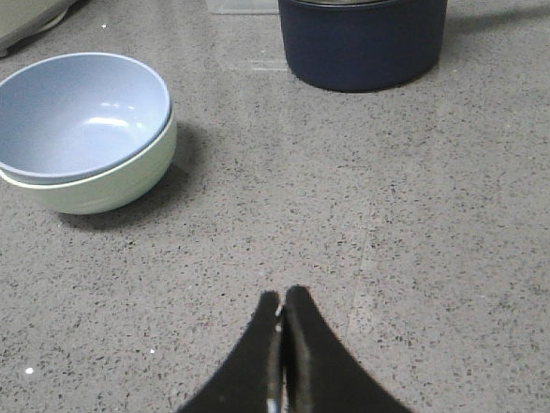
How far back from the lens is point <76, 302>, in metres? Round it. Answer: 0.31m
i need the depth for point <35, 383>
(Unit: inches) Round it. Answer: 11in
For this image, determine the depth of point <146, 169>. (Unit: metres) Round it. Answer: 0.33m
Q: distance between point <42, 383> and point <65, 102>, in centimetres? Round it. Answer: 22cm
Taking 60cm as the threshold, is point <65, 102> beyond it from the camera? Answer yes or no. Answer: no
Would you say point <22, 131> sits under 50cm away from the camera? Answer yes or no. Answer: yes
